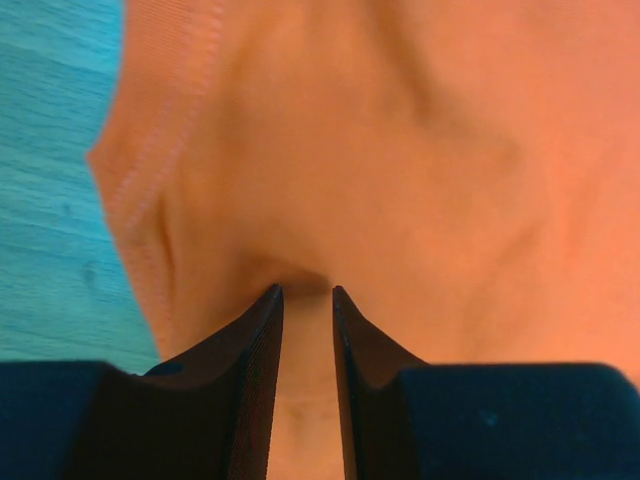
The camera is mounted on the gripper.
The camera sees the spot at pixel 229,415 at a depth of 0.064 meters.
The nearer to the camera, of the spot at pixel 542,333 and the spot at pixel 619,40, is the spot at pixel 619,40.
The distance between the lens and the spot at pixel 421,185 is 0.159 meters.
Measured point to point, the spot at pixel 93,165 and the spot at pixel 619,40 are 0.205 meters apart.
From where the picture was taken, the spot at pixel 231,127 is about 0.140 meters away.
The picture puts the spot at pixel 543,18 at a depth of 0.148 meters.
